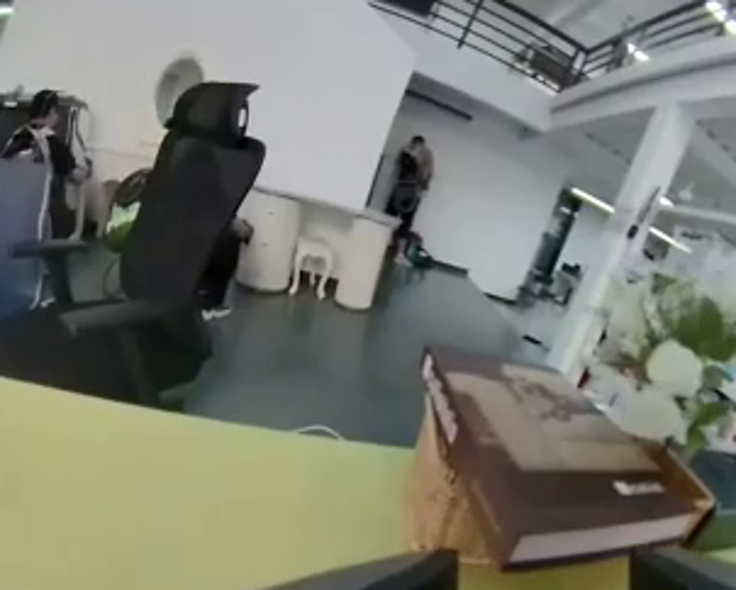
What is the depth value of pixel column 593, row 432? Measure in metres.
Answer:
0.23 m
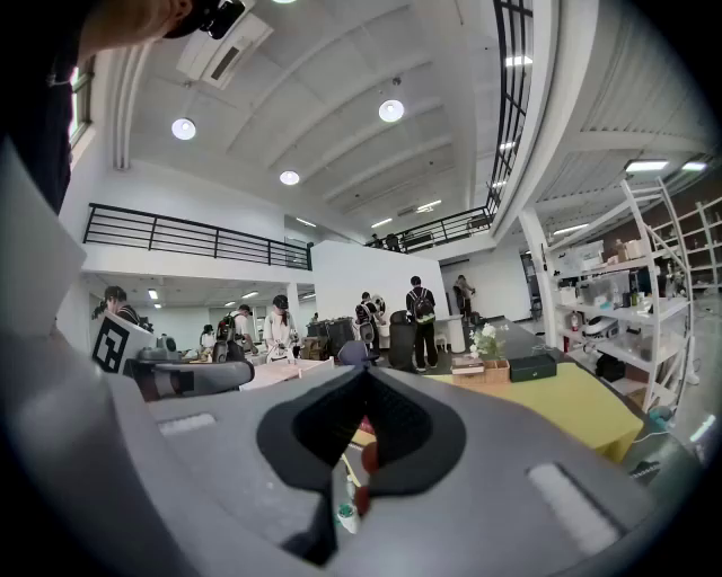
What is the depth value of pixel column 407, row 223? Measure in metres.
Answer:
8.00 m
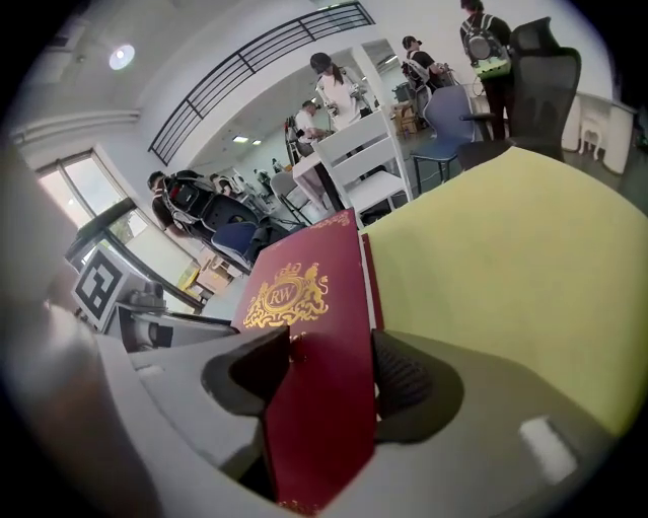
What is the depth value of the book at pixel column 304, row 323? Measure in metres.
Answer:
0.11 m
